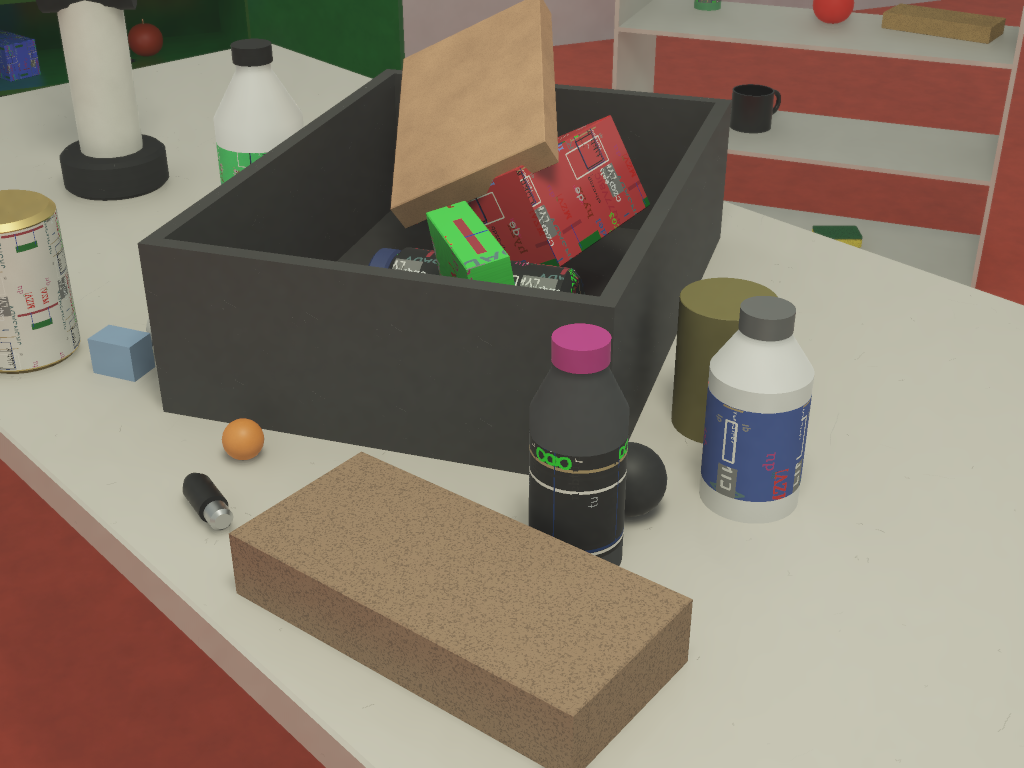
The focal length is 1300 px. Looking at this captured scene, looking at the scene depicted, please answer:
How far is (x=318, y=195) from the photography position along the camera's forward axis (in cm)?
100.6

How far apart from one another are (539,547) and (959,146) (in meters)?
2.117

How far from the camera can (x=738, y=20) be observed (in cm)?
251.5

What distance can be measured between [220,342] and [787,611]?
0.381m

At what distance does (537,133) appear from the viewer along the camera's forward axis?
0.888 metres

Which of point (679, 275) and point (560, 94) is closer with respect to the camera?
point (679, 275)

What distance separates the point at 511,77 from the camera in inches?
37.34

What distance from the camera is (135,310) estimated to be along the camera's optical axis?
986 mm

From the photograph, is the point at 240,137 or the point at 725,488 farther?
the point at 240,137

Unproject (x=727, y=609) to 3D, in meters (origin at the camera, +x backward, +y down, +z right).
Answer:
(-0.677, 0.118, 0.112)

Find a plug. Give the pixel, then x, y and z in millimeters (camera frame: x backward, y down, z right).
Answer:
(207,501), at (-737, 67, -173)

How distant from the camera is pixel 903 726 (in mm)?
603

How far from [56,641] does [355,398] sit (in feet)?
3.180

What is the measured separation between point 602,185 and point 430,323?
0.251 m

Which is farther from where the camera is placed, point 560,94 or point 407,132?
point 560,94

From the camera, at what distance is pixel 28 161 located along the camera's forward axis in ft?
4.184

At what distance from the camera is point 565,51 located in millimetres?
3949

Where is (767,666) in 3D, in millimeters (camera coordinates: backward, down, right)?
(-639, 139, 126)
